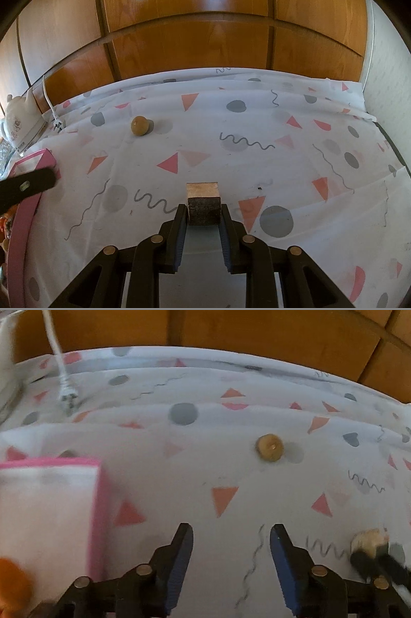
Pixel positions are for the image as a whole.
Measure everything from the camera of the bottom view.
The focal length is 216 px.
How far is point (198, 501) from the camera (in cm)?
17.9
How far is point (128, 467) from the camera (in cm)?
18.0
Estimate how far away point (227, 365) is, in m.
0.31
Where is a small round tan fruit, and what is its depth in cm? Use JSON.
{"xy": [269, 447], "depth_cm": 21.4}
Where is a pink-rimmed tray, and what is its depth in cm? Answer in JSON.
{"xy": [97, 494], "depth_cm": 13.1}
